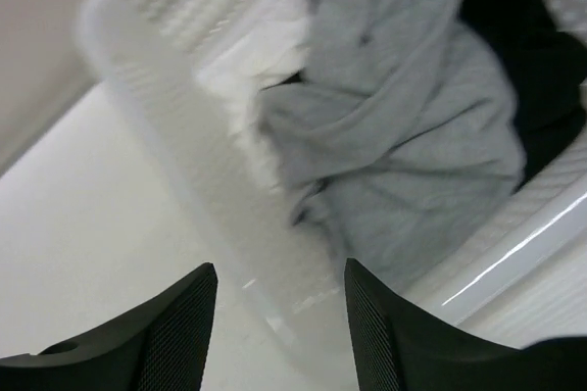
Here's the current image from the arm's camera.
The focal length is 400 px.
> you're the gripper. is the black garment at 535,61 less than 300mm from your fingertips? Answer in JSON.
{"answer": true}
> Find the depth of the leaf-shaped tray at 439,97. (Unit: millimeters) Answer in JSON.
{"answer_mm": null}
> Point to the crumpled grey garment, then give the depth in millimeters. Answer in JSON.
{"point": [424, 92], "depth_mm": 233}
